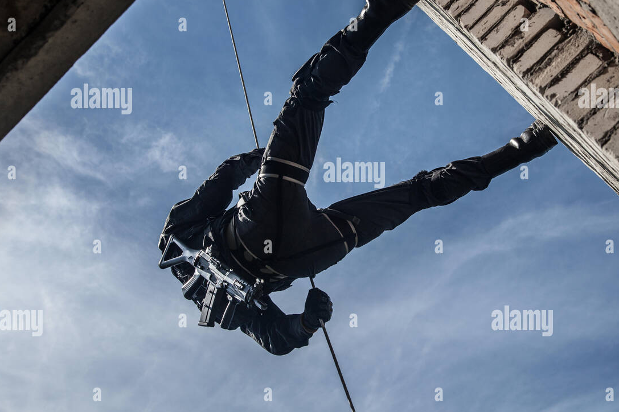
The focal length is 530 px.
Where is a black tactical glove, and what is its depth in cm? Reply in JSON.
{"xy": [316, 309], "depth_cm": 209.7}
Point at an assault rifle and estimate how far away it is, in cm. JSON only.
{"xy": [215, 284], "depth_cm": 196.9}
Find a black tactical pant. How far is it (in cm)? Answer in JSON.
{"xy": [289, 202], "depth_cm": 175.3}
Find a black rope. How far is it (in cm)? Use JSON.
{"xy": [336, 363], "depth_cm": 195.1}
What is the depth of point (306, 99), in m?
1.662
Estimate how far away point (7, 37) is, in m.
0.723
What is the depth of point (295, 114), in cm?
168.4
